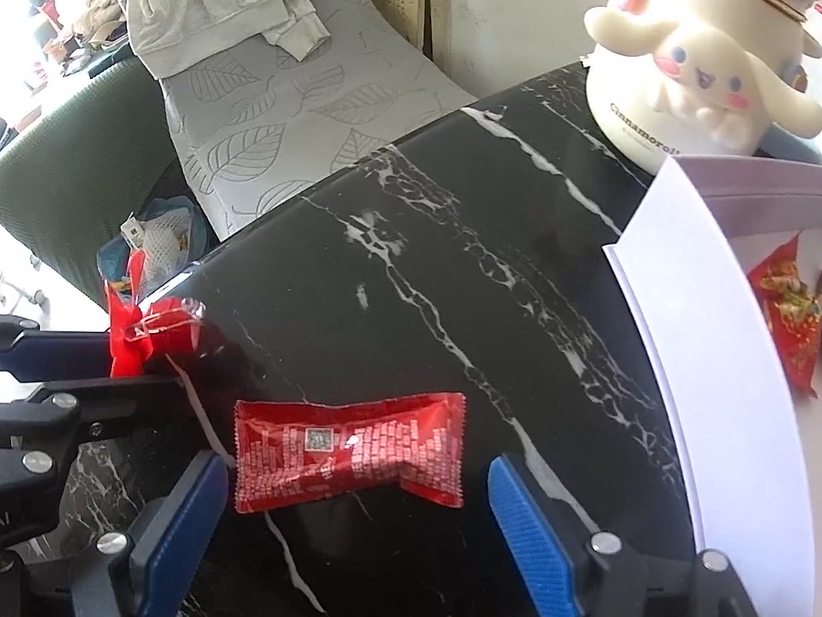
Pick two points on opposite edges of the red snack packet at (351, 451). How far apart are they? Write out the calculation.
Actual span: about 7.1 cm
Edges: (235, 455), (463, 449)
Span in pixels = sqrt((463 - 235)^2 + (455 - 449)^2) = 228 px
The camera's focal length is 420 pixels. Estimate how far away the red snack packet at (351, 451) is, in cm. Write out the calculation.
Distance from the camera = focal length * actual span / span in pixels = 420 * 7.1 / 228 = 13.1 cm
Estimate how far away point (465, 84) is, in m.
0.680
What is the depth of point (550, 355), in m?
0.134
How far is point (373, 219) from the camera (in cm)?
16.5
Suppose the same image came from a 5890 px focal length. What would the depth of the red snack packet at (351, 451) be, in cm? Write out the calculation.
Distance from the camera = focal length * actual span / span in pixels = 5890 * 7.1 / 228 = 183.4 cm
